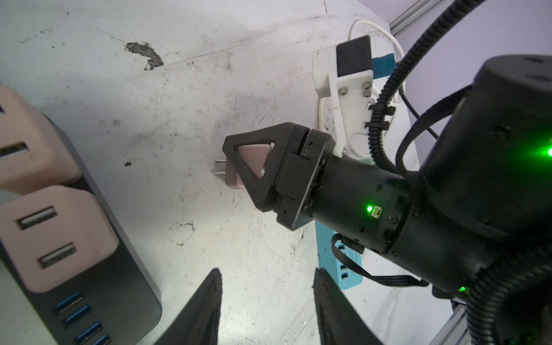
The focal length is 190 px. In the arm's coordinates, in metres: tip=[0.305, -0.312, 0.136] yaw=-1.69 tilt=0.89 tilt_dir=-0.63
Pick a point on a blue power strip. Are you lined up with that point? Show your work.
Blue power strip: pixel (348, 279)
Where the gripper would land if lowered vertically: (206, 256)
Error right in the image: about 0.170 m
Error up in the image: about -0.034 m
Image right, in the arm's axes = (cos(yaw), sin(yaw)) = (cos(-1.69), sin(-1.69)) = (-0.119, -0.993)
Image up, in the arm's axes = (-sin(yaw), cos(yaw)) = (0.993, -0.119)
Move = error right * image right + error up * image up = 0.170 * (-0.119, -0.993) + (-0.034) * (0.993, -0.119) = (-0.054, -0.165) m
Target = tip + move = (0.305, -0.312) + (-0.054, -0.165) = (0.251, -0.477) m
Length of the move = sqrt((-0.054)^2 + (-0.165)^2) = 0.174 m
Lined up (within 0.02 m)? 0.174 >= 0.02, so no
